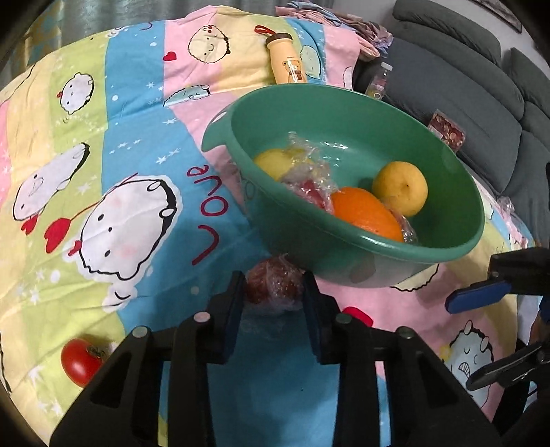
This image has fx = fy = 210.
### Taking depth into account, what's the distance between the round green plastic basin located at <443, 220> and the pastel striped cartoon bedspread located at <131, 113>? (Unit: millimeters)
486 millimeters

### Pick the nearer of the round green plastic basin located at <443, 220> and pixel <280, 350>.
pixel <280, 350>

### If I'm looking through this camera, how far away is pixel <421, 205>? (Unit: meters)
0.149 meters

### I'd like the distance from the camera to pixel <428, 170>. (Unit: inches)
6.9 inches

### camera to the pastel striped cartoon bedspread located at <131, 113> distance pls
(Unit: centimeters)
28.5 centimeters

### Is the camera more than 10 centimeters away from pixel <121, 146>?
yes

